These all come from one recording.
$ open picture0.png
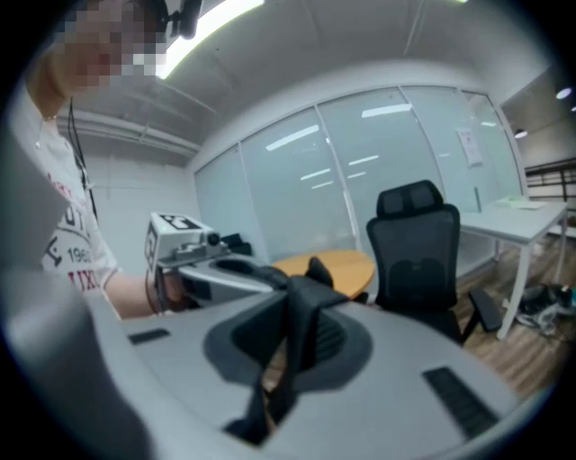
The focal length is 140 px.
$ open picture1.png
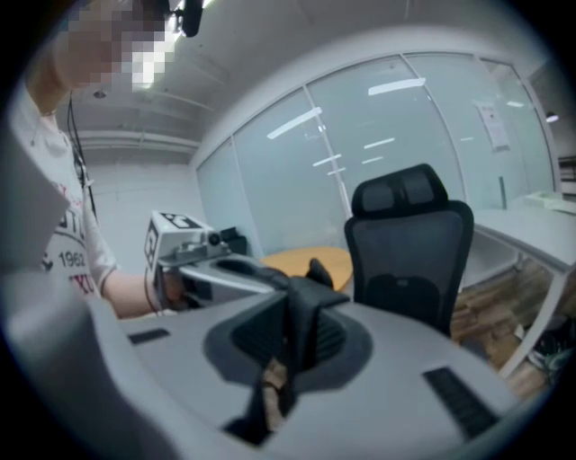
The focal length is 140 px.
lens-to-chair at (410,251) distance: 1.4 feet
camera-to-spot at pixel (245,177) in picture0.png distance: 5.3 feet
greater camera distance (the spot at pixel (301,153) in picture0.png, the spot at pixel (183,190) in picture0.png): The spot at pixel (183,190) in picture0.png
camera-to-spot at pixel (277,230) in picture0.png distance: 5.0 feet
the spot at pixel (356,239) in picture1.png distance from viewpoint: 1.9 feet
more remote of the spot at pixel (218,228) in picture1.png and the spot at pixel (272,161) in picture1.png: The spot at pixel (218,228) in picture1.png
